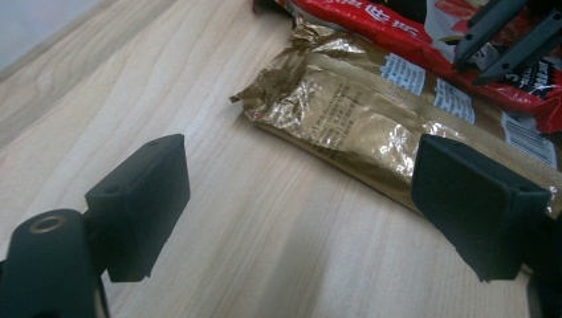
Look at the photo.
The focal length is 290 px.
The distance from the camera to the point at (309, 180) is 15.1 centimetres.
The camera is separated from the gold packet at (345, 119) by 14.9 centimetres.
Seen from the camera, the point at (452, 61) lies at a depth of 17.3 centimetres.
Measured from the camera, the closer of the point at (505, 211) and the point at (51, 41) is the point at (505, 211).
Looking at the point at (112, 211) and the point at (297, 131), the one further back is the point at (297, 131).
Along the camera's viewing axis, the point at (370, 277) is 13.2 centimetres out.
